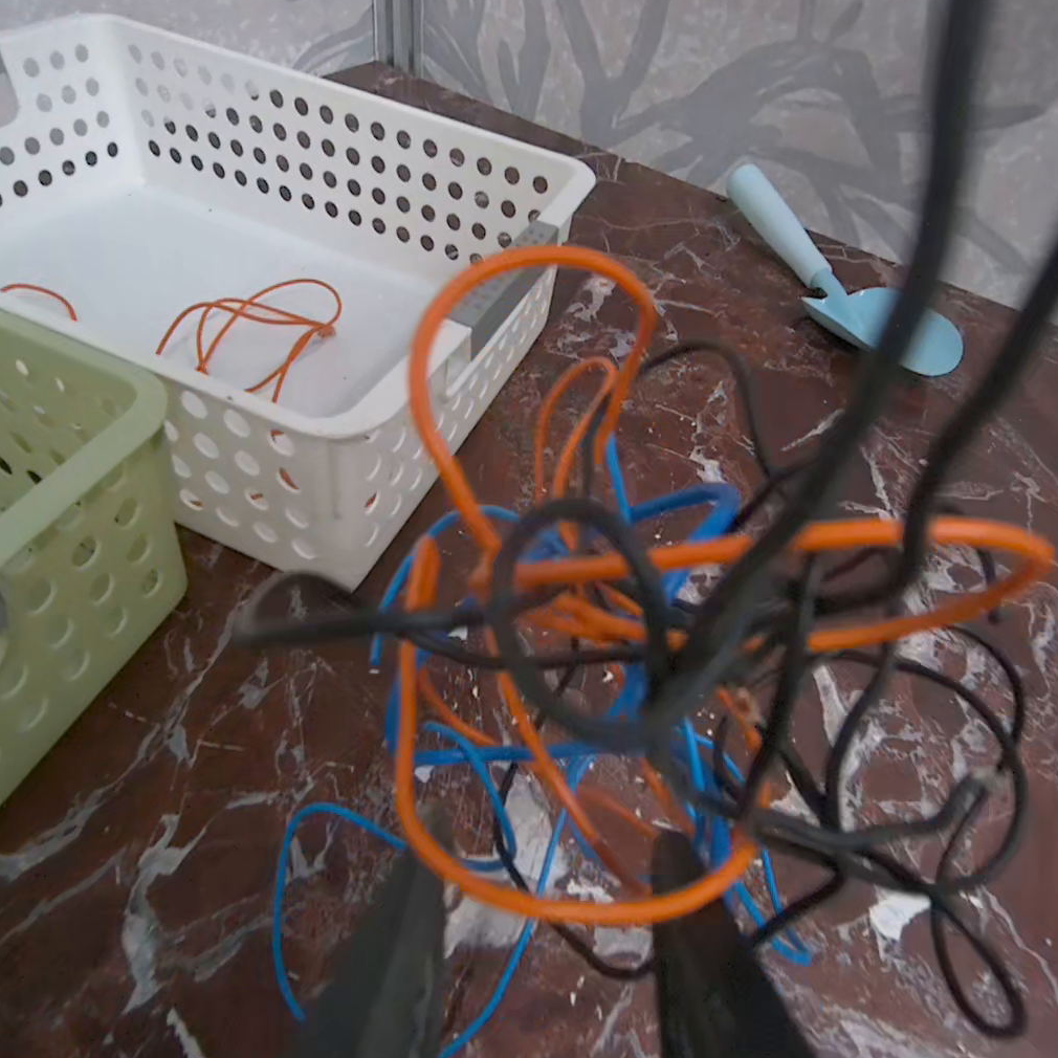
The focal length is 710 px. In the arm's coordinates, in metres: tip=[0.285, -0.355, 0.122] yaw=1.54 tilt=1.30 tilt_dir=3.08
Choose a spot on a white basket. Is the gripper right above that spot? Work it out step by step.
White basket: at (309, 172)
Where the gripper would land: (496, 1055)
Offset right in the image ~ -0.127 m
Offset up in the image ~ 0.355 m
Image right, in the arm's axes = (cos(yaw), sin(yaw)) = (cos(1.54), sin(1.54)) = (0.031, 1.000)
Image up, in the arm's axes = (-sin(yaw), cos(yaw)) = (-1.000, 0.031)
Move = offset right * image right + offset up * image up = -0.127 * (0.031, 1.000) + 0.355 * (-1.000, 0.031) = (-0.359, -0.116) m
New position = tip + move = (0.285, -0.355) + (-0.359, -0.116) = (-0.074, -0.471) m
Length of the move = sqrt((-0.359)**2 + (-0.116)**2) = 0.377 m
Lined up (within 0.02 m)? 0.377 >= 0.02, so no
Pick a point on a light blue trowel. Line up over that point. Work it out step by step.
Light blue trowel: at (854, 300)
Where the gripper would land: (496, 1055)
Offset right in the image ~ 0.200 m
Offset up in the image ~ 0.351 m
Image right, in the arm's axes = (cos(yaw), sin(yaw)) = (cos(1.54), sin(1.54)) = (0.031, 1.000)
Image up, in the arm's axes = (-sin(yaw), cos(yaw)) = (-1.000, 0.031)
Move = offset right * image right + offset up * image up = 0.200 * (0.031, 1.000) + 0.351 * (-1.000, 0.031) = (-0.345, 0.211) m
New position = tip + move = (0.285, -0.355) + (-0.345, 0.211) = (-0.060, -0.144) m
Length of the move = sqrt((-0.345)**2 + 0.211**2) = 0.404 m
Already lined up (within 0.02 m)? 0.404 >= 0.02, so no
